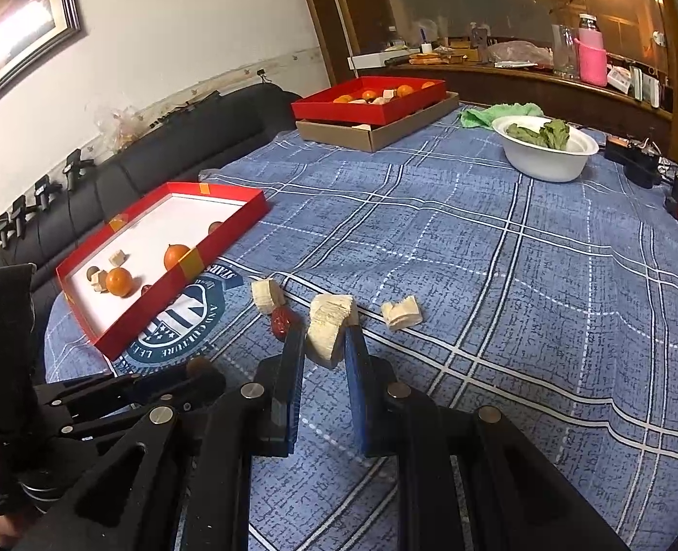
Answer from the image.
Judging by eye, the pale cylindrical chunk near (326, 328) is 12.4 cm from the camera.
Going straight from point (347, 163) to the pale cylindrical chunk near (326, 328) covers 32.9 cm.
Between point (102, 284) and point (452, 434), the lens is nearest to point (452, 434).
